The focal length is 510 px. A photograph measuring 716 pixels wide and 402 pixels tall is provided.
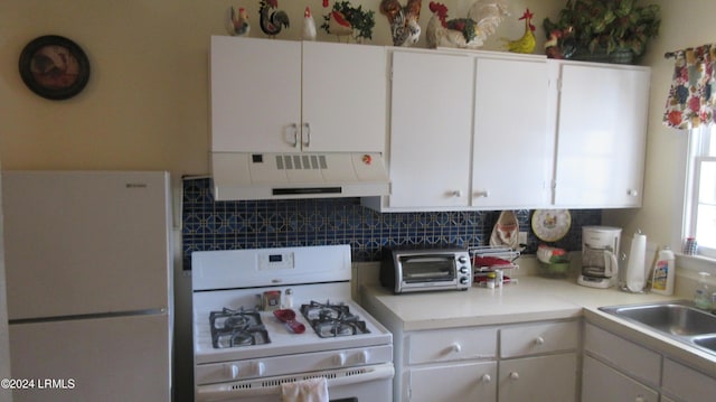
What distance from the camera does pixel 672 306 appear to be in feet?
8.49

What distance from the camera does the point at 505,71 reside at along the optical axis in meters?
2.63

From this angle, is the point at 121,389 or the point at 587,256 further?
the point at 587,256

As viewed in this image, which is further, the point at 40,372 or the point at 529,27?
the point at 529,27

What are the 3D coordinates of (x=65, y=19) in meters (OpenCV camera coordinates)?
(-1.35, -0.84, 2.37)

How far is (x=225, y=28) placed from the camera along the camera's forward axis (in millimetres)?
2568

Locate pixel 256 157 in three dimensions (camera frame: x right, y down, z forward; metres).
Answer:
(-0.46, -0.20, 2.32)

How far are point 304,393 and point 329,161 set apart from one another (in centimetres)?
102

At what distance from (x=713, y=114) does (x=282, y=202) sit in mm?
2179

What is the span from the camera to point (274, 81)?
232cm

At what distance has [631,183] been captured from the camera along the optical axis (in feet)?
9.59

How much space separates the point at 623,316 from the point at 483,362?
69 cm

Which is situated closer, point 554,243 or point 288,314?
point 288,314

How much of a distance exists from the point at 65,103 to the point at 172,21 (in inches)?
25.0

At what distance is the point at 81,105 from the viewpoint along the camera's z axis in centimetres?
243

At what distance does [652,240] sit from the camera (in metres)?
2.93

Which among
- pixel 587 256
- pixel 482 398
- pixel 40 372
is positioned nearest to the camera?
pixel 40 372

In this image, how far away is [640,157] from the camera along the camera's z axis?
2.92m

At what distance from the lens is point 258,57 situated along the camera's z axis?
90.4 inches

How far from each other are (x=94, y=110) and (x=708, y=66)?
9.80ft

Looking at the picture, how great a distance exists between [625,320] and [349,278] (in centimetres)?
134

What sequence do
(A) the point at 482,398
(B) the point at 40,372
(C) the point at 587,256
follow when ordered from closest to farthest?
(B) the point at 40,372 < (A) the point at 482,398 < (C) the point at 587,256

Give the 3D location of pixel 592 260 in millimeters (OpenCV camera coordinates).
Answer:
(1339, 339, 2936)
